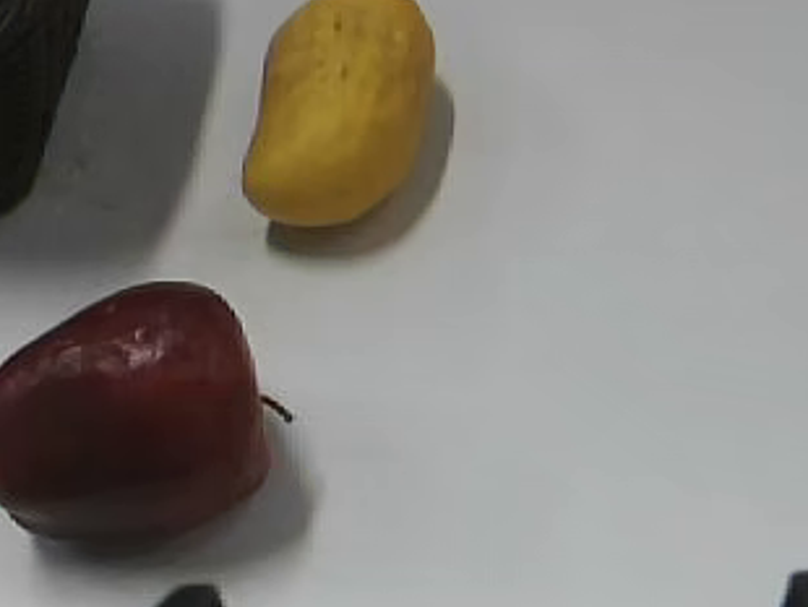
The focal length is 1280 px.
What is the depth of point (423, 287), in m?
0.45
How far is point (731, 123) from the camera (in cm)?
52.3
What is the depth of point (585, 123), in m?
0.52
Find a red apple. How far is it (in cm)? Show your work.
Pixel: (115, 431)
Opposite edges: (81, 310), (157, 539)
Span in pixels = sqrt((157 - 81)^2 + (539 - 310)^2) = 241 px
Physical span: about 6.7 cm
Depth = focal length * physical span / span in pixels = 1280 * 6.7 / 241 = 35.6 cm
